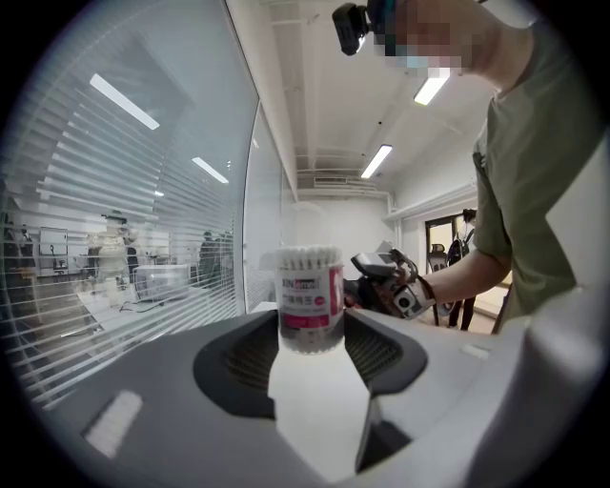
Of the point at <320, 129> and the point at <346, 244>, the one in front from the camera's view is the point at <320, 129>.
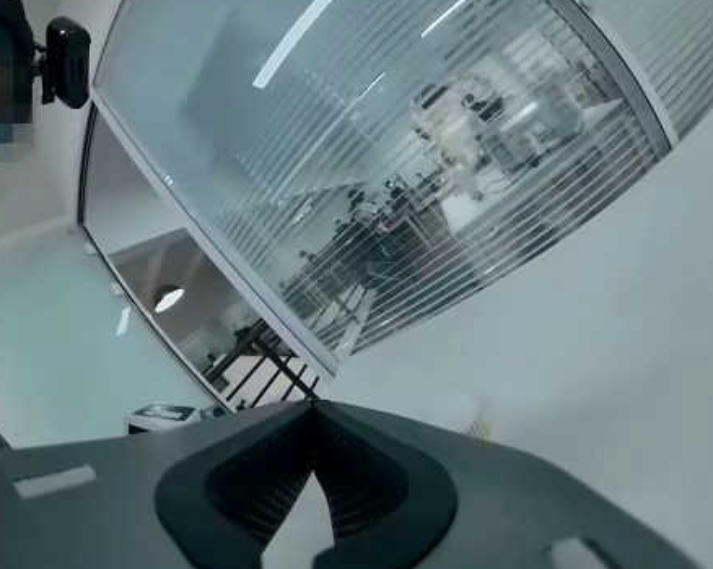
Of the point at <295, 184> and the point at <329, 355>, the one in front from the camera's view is the point at <295, 184>.
